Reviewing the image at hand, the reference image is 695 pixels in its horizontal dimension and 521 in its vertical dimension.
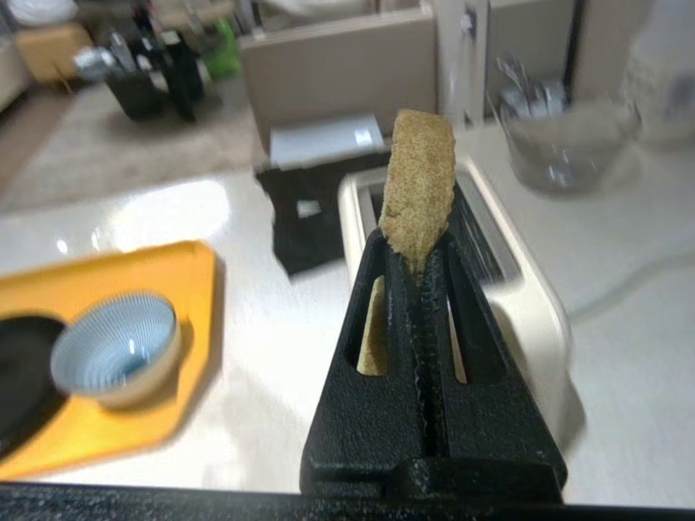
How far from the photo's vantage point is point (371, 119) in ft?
7.03

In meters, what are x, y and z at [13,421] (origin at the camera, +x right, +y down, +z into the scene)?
(-0.315, 0.152, 0.452)

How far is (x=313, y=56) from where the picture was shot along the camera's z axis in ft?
6.59

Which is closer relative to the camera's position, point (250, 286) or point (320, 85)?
point (250, 286)

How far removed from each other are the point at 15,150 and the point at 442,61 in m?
2.74

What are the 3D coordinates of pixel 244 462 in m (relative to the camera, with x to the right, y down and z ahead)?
(-0.086, 0.169, 0.393)

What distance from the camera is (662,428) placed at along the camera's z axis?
0.37 metres

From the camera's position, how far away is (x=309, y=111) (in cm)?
214.7

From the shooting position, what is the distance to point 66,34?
3.31 m

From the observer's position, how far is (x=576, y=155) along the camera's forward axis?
1.835 feet

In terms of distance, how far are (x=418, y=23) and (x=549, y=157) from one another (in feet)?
5.55

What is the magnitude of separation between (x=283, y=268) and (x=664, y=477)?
1.370 feet

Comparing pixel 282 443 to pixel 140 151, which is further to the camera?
pixel 140 151

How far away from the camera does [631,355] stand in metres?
0.43

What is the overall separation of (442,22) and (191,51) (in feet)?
5.89

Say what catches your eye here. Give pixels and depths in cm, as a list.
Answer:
- bread [418, 181]: 12.0 cm
- white toaster [537, 319]: 26.5 cm

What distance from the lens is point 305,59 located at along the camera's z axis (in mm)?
2012

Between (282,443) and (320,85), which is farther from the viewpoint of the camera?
(320,85)
